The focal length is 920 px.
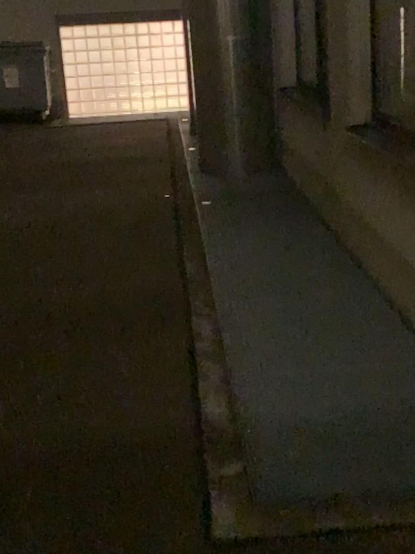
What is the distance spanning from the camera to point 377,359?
406cm

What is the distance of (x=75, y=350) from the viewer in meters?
4.51

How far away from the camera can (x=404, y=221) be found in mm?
4383

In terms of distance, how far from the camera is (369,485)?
3035 millimetres

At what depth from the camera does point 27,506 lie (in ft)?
10.3

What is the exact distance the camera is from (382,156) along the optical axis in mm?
4784

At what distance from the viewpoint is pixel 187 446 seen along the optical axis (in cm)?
343
